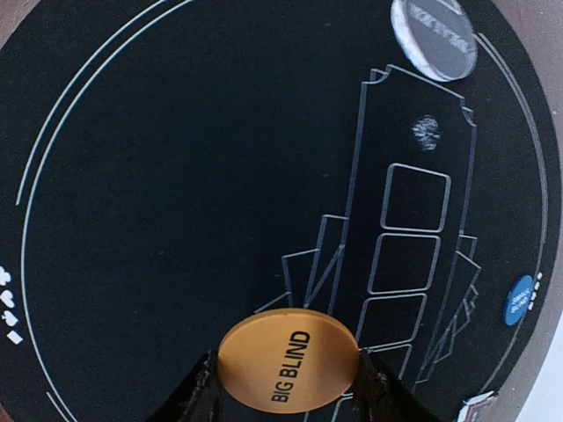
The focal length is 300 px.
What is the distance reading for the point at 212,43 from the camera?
10.7 centimetres

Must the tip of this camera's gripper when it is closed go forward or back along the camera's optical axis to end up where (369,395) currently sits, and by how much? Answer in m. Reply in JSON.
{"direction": "back", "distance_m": 0.023}

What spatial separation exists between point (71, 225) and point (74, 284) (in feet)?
0.085

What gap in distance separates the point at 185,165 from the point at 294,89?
0.055 m

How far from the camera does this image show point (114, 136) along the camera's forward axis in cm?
10.1

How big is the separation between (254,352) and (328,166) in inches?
3.25

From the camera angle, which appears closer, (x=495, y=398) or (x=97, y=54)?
(x=97, y=54)

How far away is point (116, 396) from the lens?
114 mm

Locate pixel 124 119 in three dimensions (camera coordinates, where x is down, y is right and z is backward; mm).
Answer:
(-35, -63, -101)

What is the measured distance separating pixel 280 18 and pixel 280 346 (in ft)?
0.422

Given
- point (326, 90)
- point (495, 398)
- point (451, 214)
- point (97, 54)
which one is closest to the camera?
point (97, 54)

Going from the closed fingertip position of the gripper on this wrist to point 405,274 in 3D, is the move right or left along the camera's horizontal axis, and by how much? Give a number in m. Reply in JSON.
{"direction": "right", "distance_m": 0.065}

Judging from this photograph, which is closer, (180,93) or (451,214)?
(180,93)

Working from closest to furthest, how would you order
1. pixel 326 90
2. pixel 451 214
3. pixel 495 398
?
pixel 326 90, pixel 451 214, pixel 495 398

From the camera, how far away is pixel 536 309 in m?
0.231

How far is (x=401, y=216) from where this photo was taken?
14.7 centimetres

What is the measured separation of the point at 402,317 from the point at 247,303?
9.4cm

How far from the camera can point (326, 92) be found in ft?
0.409

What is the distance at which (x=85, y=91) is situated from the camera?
0.308ft

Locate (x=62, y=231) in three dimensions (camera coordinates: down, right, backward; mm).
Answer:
(9, -92, -98)

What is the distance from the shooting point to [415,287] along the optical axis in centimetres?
15.8

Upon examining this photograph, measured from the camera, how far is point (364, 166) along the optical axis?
13.5cm

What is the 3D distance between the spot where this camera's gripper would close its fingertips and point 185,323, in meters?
0.054

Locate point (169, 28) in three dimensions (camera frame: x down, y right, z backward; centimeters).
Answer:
(-7.3, -4.7, -10.0)

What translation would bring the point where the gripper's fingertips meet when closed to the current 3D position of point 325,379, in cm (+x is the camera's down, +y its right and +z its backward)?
(0.2, 1.2, 0.4)

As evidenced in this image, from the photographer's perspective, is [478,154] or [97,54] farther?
[478,154]

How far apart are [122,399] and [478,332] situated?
0.252 m
